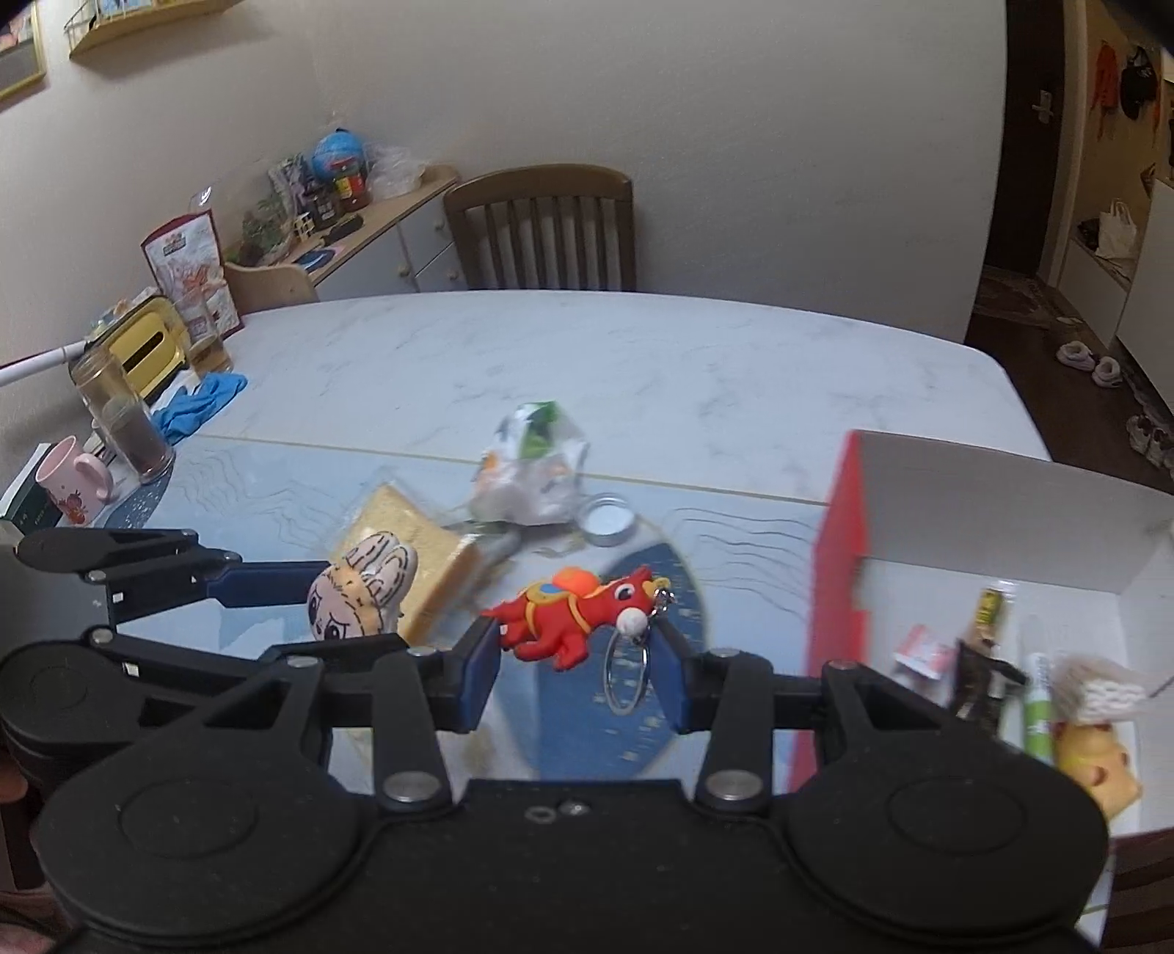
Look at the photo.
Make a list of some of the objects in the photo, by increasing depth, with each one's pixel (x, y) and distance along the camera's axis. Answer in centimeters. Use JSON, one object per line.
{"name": "bread slice", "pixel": [448, 561], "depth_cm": 32.5}
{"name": "crumpled plastic bag", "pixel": [528, 475], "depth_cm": 36.1}
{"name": "blue cloth", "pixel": [186, 412], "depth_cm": 56.7}
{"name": "glass jar", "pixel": [205, 351], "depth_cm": 63.6}
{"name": "wooden chair", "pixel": [253, 290], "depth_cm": 78.6}
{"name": "glass jar", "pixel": [323, 199], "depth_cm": 100.2}
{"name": "glass jar", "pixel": [350, 182], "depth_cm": 104.4}
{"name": "crumpled plastic bag", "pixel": [393, 172], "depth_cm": 105.9}
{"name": "wooden chair", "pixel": [554, 226], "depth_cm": 115.1}

